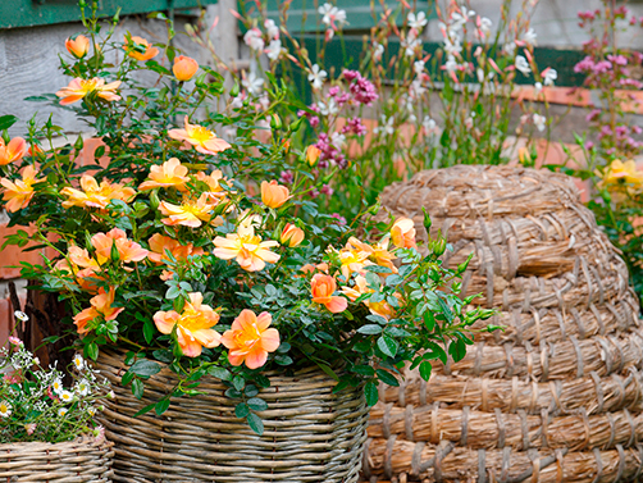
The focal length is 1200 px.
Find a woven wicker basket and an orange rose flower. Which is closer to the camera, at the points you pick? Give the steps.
Woven wicker basket: pixel (530, 368), depth ≈ 151.0 cm
Orange rose flower: pixel (96, 194), depth ≈ 124.8 cm
Compare the depths: 124.8 < 151.0
Closer to the camera: orange rose flower
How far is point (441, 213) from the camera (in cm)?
155.4
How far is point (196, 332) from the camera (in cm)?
116.2
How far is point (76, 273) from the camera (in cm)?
120.8
